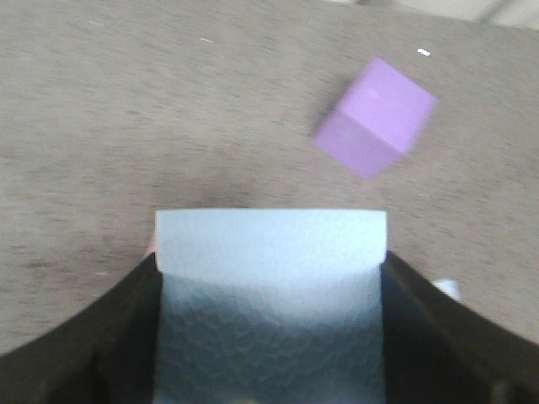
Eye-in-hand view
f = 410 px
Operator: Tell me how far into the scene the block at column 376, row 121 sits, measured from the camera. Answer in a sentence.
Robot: Looking through the camera, the block at column 376, row 121 is about 30.0 cm away.
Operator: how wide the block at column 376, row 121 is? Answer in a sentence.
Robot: Measured across, the block at column 376, row 121 comes to 6.2 cm.
